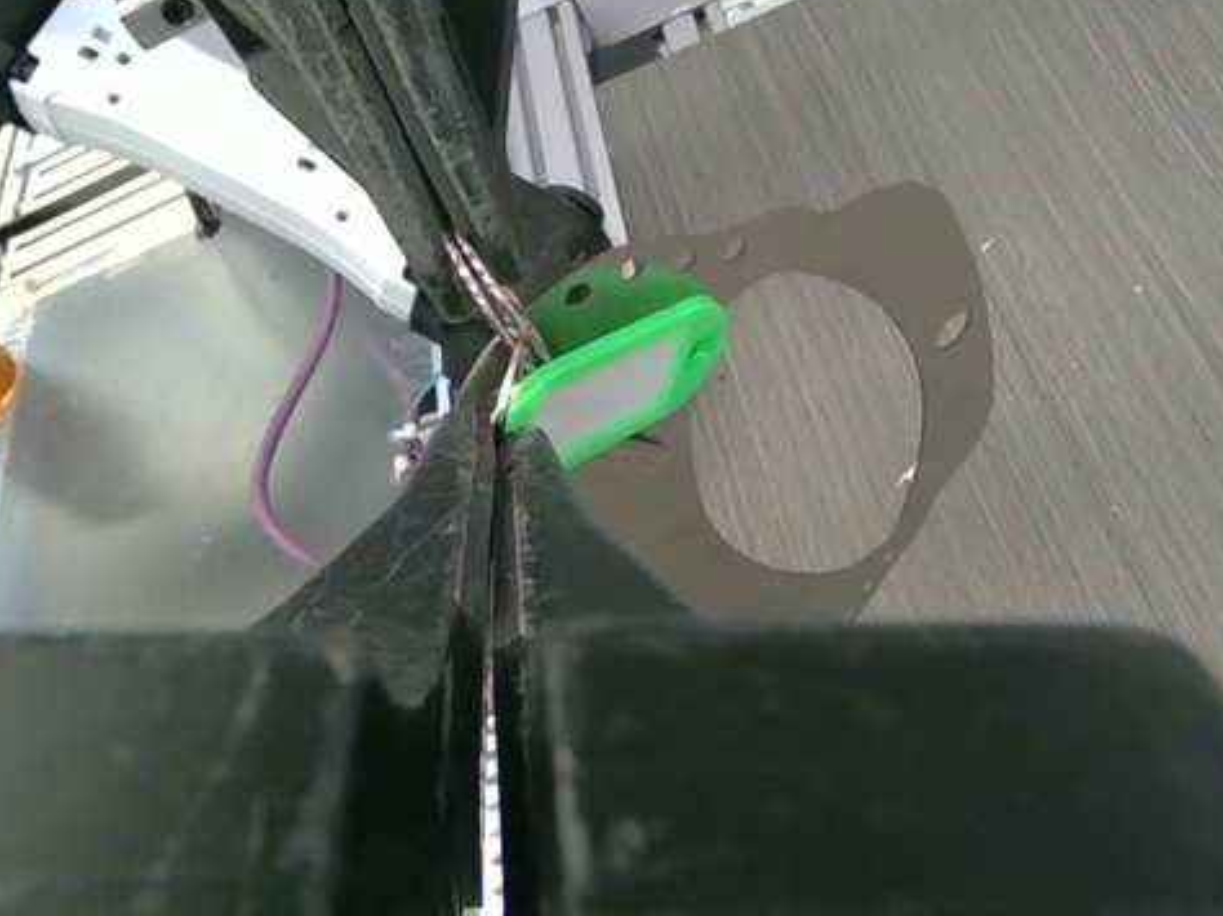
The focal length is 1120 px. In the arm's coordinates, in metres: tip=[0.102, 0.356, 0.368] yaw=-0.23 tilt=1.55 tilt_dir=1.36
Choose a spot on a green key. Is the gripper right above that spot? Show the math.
Green key: pixel (612, 370)
Going straight down, the gripper lands at: (908, 909)
Gap right in the image ~ 0.015 m (measured parallel to the ground, though from here the point appears left of the landing spot)
Gap up in the image ~ 0.011 m
Image right, in the arm's axes = (cos(yaw), sin(yaw)) = (cos(-0.23), sin(-0.23)) = (0.974, -0.228)
Image up, in the arm's axes = (-sin(yaw), cos(yaw)) = (0.228, 0.974)
Move = gap right * image right + gap up * image up = 0.015 * (0.974, -0.228) + 0.011 * (0.228, 0.974) = (0.017, 0.007) m
Goal = tip + move = (0.102, 0.356) + (0.017, 0.007) = (0.119, 0.363) m
Length of the move = sqrt(0.017**2 + 0.007**2) = 0.018 m
Lined up (within 0.02 m)? 0.018 < 0.02, so yes
